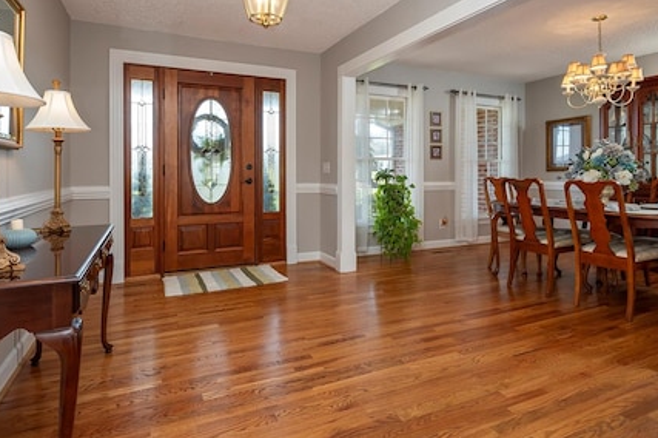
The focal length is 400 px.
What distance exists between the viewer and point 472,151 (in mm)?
6025

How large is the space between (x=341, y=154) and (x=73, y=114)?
267 centimetres

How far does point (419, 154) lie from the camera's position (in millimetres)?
5660

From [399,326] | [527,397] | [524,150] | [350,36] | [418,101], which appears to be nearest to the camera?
[527,397]

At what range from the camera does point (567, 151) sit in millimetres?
5866

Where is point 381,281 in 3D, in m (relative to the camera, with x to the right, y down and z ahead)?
(0.54, 0.61, 4.15)

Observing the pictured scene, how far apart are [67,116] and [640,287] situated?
16.1ft

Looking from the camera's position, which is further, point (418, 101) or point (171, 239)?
point (418, 101)

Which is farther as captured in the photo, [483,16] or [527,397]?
[483,16]

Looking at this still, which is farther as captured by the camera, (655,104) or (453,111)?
(453,111)

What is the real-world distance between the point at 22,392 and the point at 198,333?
95cm

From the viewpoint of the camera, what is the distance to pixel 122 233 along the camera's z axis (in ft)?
13.5

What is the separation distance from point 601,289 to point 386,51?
297 cm

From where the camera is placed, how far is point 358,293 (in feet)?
12.2

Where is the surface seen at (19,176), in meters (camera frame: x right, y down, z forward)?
(-1.74, -0.25, 2.27)

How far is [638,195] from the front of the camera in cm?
460

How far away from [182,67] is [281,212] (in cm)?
196

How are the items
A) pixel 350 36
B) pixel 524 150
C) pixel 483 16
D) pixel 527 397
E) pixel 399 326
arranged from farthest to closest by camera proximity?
pixel 524 150 → pixel 350 36 → pixel 399 326 → pixel 483 16 → pixel 527 397

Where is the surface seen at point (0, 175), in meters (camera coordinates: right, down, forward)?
(-1.62, -0.23, 1.99)

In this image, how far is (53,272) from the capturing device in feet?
4.48

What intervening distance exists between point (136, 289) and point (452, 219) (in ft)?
14.3

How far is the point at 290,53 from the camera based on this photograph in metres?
4.64

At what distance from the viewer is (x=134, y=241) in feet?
13.9
